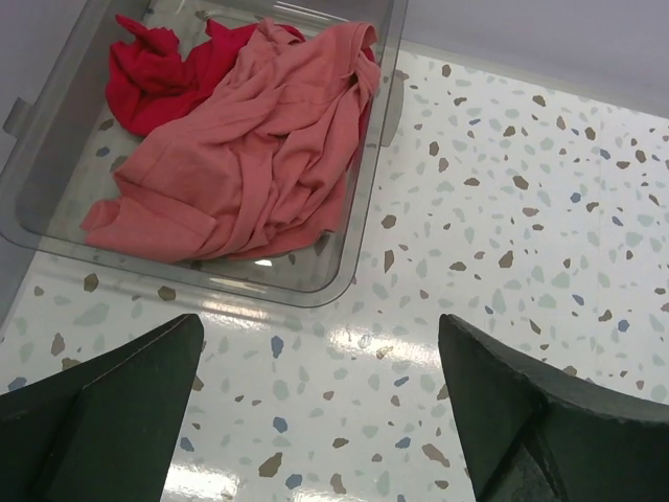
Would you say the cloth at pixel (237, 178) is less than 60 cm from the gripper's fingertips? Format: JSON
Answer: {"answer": true}
